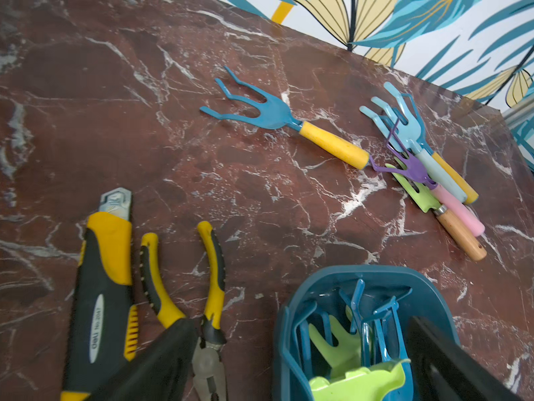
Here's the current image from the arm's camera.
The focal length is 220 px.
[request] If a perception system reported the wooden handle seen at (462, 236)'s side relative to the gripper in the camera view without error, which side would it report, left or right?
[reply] right
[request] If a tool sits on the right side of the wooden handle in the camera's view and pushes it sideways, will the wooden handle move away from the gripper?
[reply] no
